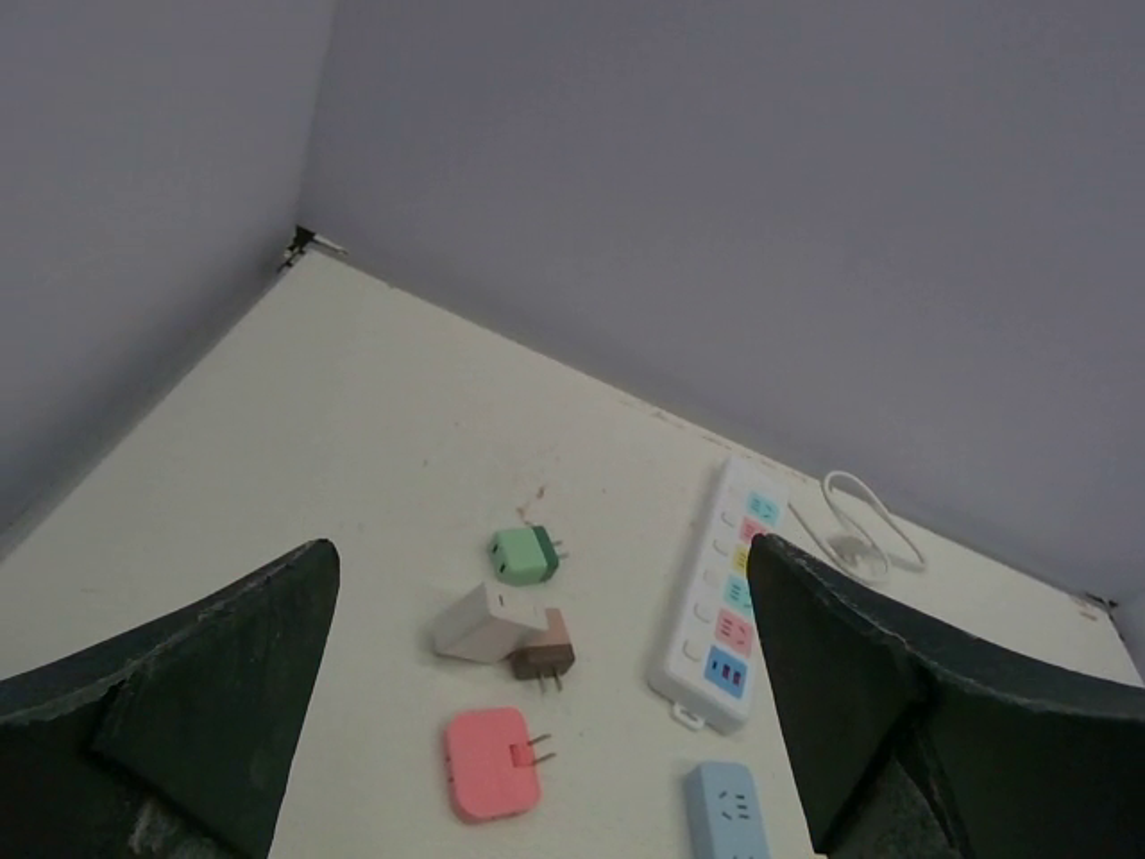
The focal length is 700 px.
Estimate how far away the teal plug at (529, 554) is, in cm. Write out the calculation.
Real span ≈ 5.2 cm
Opposite edges: (492, 561), (558, 550)
Span in the image = √((558 − 492)² + (561 − 550)²) = 67 px
Distance = focal length × real span / span in the image = 700 × 5.2 / 67 = 54.3 cm
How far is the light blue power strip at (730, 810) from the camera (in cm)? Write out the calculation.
Real span ≈ 4.8 cm
Opposite edges: (689, 818), (758, 806)
Span in the image = √((758 − 689)² + (818 − 806)²) = 70 px
Distance = focal length × real span / span in the image = 700 × 4.8 / 70 = 48.0 cm
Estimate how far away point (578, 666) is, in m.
0.527
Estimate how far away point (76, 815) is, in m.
0.070
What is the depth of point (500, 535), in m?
0.550
